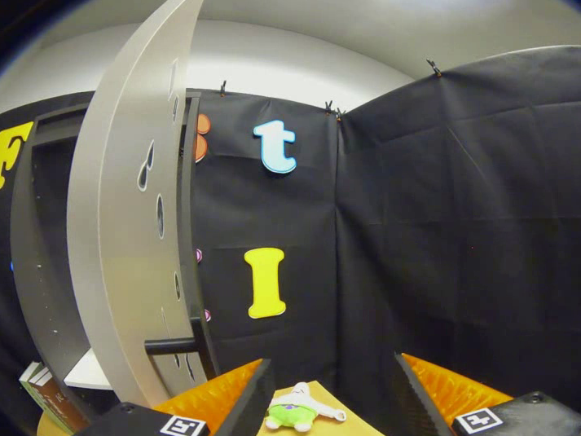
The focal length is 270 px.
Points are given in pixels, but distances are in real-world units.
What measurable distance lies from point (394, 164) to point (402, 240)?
0.39 metres

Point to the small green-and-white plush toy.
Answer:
(294, 414)

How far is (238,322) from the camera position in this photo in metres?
1.17

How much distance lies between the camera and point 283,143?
137.2cm

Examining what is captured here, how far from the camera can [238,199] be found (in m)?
1.26

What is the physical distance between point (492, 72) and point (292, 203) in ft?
3.77

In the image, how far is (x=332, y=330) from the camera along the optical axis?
1.33 meters

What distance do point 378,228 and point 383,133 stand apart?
0.54 metres

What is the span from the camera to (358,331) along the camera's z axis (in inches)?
48.65

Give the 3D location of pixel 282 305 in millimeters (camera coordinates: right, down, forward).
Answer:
(-49, 489, 1255)

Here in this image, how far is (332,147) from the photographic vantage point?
1.49 m

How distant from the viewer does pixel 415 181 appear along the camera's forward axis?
99.2cm

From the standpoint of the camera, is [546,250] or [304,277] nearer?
[546,250]

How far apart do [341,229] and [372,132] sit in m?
0.61

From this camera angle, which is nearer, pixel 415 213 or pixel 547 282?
pixel 547 282

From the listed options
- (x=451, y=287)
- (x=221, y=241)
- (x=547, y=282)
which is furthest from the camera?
(x=221, y=241)

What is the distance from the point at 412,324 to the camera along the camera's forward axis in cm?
94.9

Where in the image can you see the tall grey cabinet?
(46,271)

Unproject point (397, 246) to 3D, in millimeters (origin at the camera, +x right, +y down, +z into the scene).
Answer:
(455, 135, 1072)
